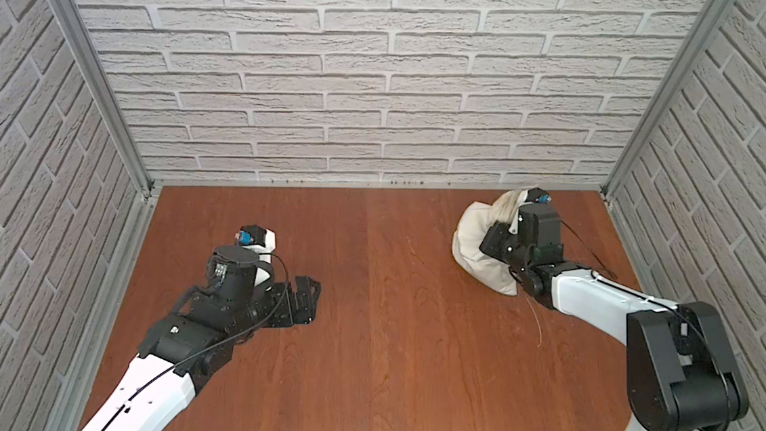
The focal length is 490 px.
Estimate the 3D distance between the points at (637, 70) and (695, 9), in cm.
14.2
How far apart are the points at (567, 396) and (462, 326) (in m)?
0.22
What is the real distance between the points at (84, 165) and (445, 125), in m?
0.78
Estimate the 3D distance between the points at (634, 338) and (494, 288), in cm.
49.4
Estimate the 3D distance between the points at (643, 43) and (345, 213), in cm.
71.7
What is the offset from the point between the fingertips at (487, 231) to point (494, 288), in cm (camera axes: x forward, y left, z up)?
3.2, -2.3, -11.8
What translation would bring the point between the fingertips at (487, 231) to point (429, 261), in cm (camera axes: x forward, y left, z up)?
10.0, 10.2, -6.7
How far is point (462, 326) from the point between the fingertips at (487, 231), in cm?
19.9
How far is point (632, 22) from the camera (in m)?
0.94
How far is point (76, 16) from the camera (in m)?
0.92
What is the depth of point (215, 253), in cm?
59.0
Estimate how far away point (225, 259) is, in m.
0.58
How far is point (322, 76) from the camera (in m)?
1.03
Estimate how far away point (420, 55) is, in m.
0.99
